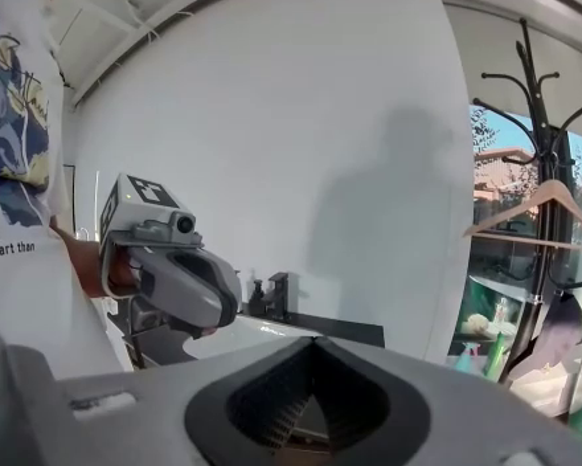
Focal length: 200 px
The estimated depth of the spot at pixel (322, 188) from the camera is 29.0 in.
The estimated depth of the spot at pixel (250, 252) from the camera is 34.1 in.
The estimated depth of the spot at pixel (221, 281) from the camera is 6.0 in.
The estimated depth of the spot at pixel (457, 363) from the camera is 26.1 in.
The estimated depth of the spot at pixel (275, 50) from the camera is 30.8 in.
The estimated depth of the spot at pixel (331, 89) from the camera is 27.5 in.
